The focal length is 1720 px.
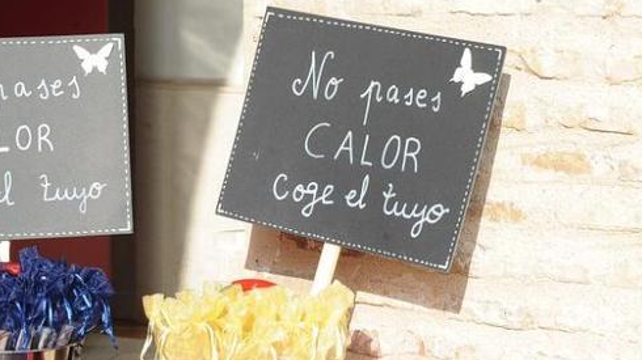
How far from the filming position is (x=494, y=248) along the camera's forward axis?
2329 millimetres

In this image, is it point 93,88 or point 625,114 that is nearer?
point 625,114

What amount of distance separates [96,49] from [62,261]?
0.44m

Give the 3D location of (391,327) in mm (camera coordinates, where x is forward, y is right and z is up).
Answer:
(2441, 99, -210)

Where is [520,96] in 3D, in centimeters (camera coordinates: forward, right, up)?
(230, 26, 11)

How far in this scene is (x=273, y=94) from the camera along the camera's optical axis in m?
2.42

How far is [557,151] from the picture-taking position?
7.42 feet

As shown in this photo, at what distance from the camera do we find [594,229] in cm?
223

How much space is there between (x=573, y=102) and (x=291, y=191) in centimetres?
42

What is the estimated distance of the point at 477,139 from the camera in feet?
7.38

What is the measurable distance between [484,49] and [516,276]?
31 cm

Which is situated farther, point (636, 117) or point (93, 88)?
point (93, 88)

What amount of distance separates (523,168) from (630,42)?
0.23 metres

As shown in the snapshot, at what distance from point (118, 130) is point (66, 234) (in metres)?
0.19

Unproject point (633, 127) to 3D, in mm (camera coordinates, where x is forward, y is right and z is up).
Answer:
(2192, 394, 66)

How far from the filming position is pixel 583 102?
224 centimetres

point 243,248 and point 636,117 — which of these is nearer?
point 636,117

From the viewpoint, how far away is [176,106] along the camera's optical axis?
21.4 ft

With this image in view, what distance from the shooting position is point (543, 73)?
2.28 meters

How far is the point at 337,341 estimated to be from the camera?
2.12 metres

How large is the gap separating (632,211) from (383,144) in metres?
0.35
